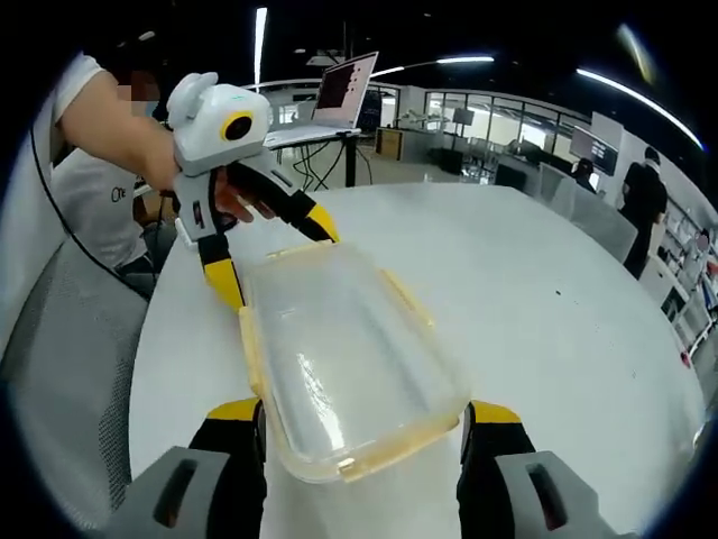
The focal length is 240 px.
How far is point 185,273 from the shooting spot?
29.2 cm

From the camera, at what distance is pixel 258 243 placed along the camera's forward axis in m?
0.36

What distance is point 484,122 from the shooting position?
3.78m

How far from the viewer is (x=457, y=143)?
397.9cm

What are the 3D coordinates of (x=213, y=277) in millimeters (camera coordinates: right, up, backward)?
(-105, 6, -145)

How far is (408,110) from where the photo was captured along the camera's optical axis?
4201 millimetres

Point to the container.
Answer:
(342, 359)

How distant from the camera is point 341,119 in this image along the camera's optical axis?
53.0 centimetres

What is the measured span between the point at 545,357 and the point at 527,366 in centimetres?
3.5

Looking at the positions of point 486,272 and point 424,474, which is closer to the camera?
point 424,474

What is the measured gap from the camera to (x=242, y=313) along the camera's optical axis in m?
0.14

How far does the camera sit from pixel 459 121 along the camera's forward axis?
3408mm

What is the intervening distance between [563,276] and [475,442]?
16.92 inches

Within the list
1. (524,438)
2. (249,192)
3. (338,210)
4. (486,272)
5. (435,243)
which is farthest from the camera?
(338,210)

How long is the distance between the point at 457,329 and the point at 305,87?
6.54 m

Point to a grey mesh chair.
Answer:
(56, 371)

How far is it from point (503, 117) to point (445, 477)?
228.90 inches

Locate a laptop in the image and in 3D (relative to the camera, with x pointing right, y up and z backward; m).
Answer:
(346,84), at (-0.042, 0.578, -0.491)

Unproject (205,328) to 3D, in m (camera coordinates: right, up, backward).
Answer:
(-0.173, -0.046, -0.220)

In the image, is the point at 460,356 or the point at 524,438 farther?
the point at 460,356
